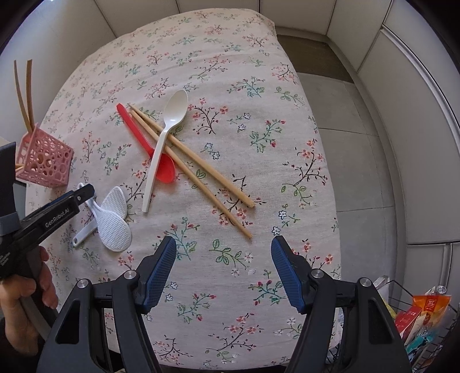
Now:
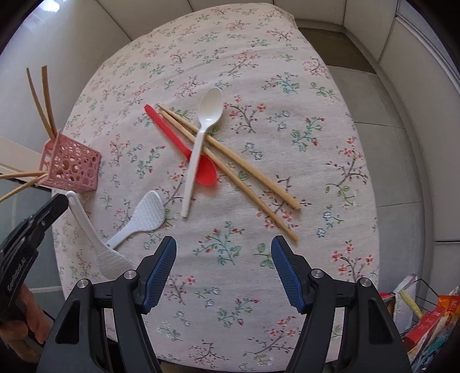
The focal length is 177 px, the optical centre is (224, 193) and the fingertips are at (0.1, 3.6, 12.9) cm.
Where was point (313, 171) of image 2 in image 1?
[269, 171]
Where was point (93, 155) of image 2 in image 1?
[66, 151]
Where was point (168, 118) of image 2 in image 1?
[136, 118]
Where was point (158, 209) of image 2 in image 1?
[121, 204]
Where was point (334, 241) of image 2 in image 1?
[290, 240]
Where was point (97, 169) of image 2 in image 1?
[68, 165]
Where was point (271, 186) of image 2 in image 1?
[227, 184]
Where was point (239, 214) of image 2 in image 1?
[195, 211]
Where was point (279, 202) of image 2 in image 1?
[234, 200]
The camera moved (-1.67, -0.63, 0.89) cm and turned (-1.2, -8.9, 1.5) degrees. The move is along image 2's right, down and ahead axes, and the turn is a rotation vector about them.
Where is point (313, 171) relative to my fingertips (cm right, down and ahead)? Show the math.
Match in image 1: (269, 171)
Lens distortion: too large to triangulate
Estimated depth ≈ 16.7 cm
Right of the camera ≈ 9.3 cm
Down from the camera ≈ -2.3 cm
From the fingertips = (right, down, depth) - fingertips = (9.3, -2.3, 16.7) - (0.1, 3.6, 12.9) = (9.2, -5.9, 3.8) cm
If I closed now, would that point be between the fingertips? no
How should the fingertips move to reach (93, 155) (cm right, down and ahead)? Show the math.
Match in image 1: (66, 151)
Lens distortion: too large to triangulate
Estimated depth ≈ 23.4 cm
Right of the camera ≈ -22.3 cm
Down from the camera ≈ -6.5 cm
From the fingertips = (right, down, depth) - fingertips = (-22.3, -6.5, 23.4) - (0.1, 3.6, 12.9) = (-22.4, -10.1, 10.5) cm
If I closed now, would that point be between the fingertips? no
